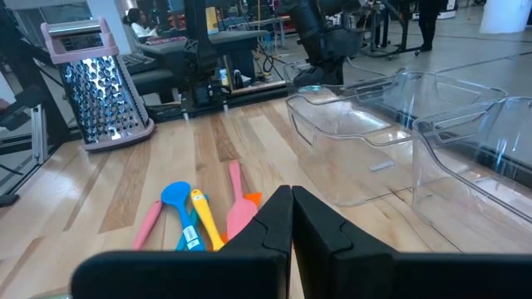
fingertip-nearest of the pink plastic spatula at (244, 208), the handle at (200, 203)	the pink plastic spatula
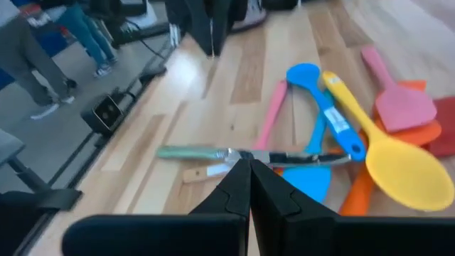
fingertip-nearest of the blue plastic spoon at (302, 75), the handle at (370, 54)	the blue plastic spoon
